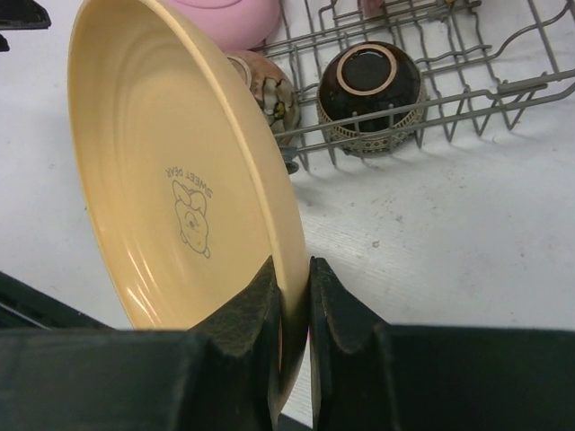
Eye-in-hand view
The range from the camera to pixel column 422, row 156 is thirty-nine centimetres.
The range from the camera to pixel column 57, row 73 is fifty-four centimetres.
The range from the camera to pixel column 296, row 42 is forty-six centimetres.
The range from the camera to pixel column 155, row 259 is twenty-four centimetres.
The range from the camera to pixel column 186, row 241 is twenty-one centimetres.
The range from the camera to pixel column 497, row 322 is thirty-three centimetres.
